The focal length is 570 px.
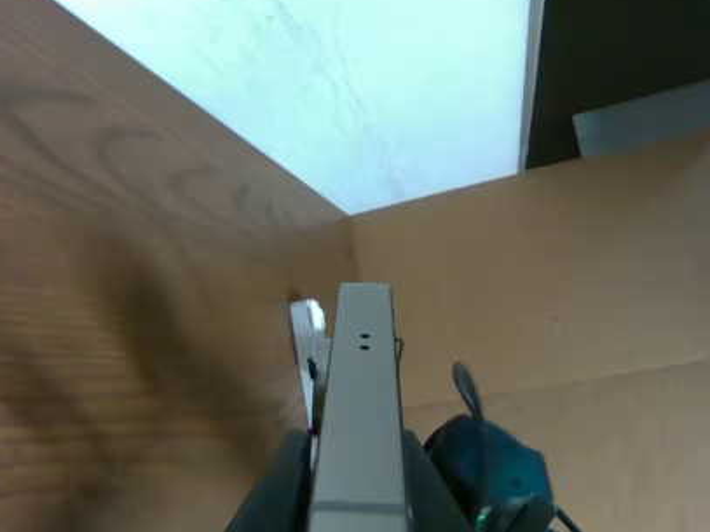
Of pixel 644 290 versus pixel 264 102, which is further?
pixel 644 290

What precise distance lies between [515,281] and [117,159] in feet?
2.685

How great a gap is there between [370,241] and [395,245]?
0.055m

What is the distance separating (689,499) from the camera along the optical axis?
95.3 cm

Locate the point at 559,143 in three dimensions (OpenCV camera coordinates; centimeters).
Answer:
(38.4, -23.0, 106.2)

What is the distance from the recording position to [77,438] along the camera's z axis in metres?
0.352

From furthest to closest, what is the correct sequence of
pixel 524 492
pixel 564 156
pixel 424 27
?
pixel 564 156 > pixel 424 27 > pixel 524 492

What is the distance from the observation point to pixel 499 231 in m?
1.112

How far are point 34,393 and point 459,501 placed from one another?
0.247m

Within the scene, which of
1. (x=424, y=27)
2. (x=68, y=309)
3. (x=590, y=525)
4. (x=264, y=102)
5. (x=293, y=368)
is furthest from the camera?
(x=590, y=525)

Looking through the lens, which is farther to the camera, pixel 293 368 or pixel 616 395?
pixel 616 395

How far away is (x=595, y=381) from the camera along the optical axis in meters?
1.024

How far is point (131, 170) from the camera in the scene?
0.467m

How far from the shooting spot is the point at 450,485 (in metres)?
0.298

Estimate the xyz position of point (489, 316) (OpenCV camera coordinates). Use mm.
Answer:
(260, 97, 1100)

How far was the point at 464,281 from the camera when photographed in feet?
3.687

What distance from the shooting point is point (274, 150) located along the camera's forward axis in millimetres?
782

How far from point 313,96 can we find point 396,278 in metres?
0.586

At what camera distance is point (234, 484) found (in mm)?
524

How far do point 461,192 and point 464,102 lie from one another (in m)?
0.426

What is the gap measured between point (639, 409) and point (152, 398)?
2.876ft

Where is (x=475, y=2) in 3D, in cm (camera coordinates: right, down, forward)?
(11.1, -24.3, 51.8)

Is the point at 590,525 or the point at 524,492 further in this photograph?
the point at 590,525
